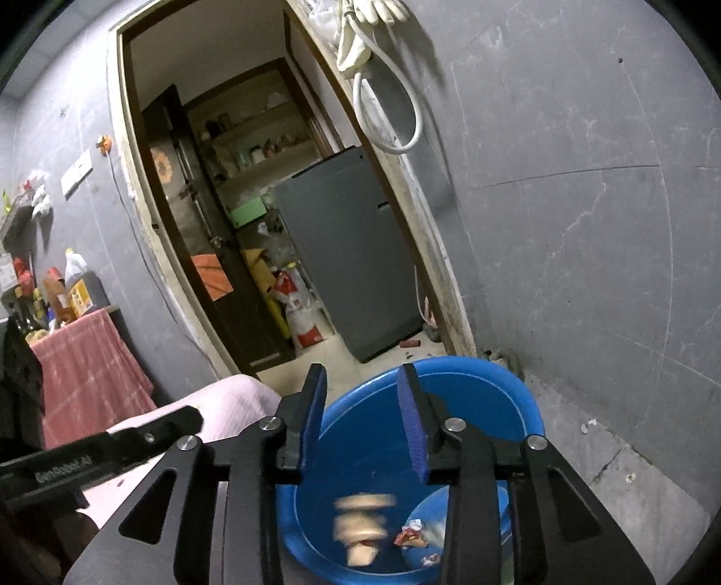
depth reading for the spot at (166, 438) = 0.108 m
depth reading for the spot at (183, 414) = 0.127 m
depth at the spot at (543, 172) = 0.379 m
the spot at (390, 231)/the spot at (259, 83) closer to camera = the spot at (390, 231)
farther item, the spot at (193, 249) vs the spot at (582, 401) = the spot at (193, 249)
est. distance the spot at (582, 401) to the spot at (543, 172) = 0.548 m
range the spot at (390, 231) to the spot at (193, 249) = 1.126 m
